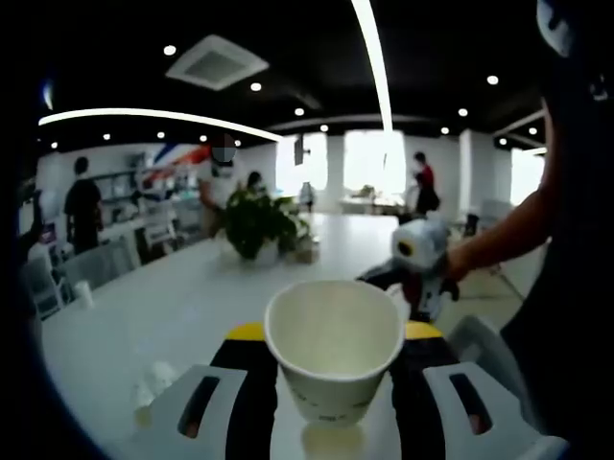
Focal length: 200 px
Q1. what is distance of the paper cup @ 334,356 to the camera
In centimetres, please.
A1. It's about 12.0 cm away.

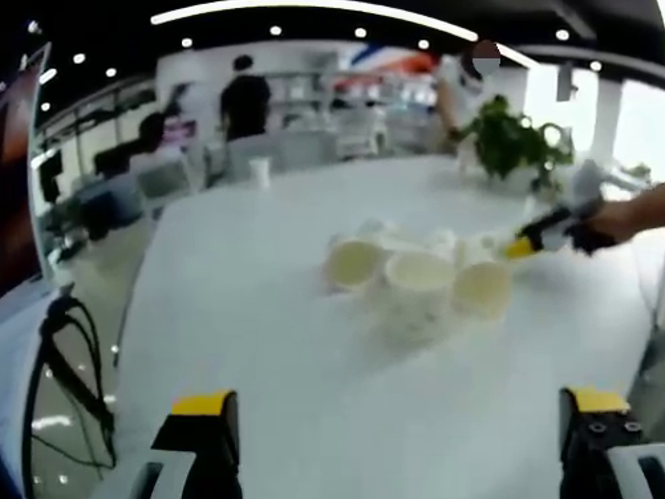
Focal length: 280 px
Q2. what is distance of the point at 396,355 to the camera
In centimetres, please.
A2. It's about 28.6 cm away.

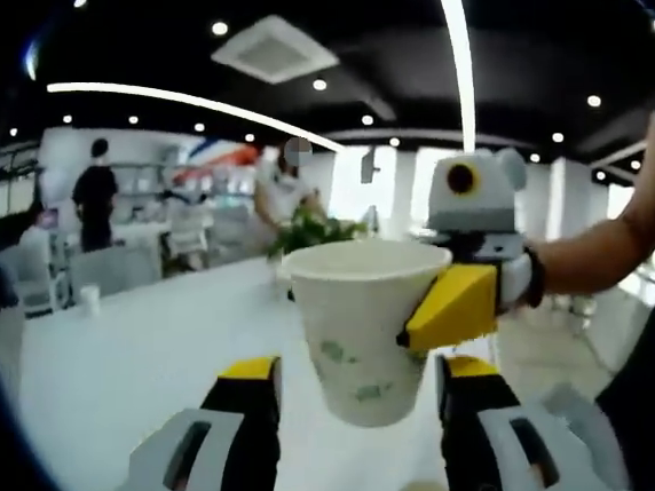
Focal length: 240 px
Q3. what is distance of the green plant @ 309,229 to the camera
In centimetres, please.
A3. It's about 76.0 cm away.

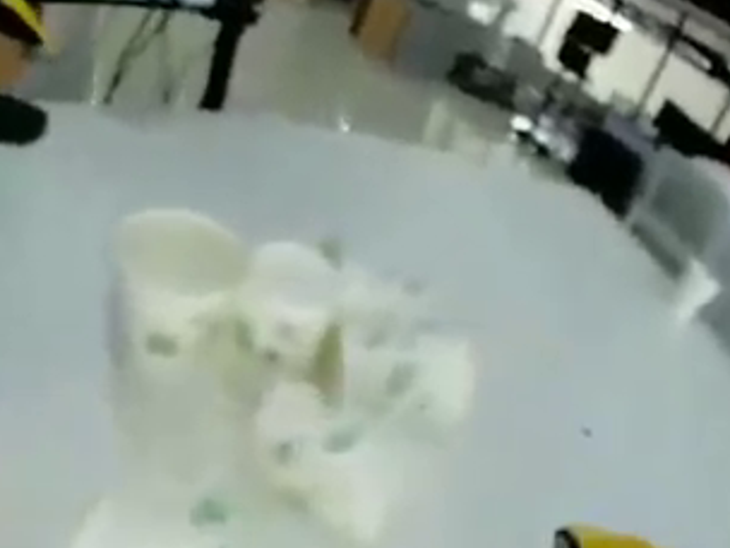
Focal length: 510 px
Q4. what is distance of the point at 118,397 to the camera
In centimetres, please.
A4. It's about 25.7 cm away.

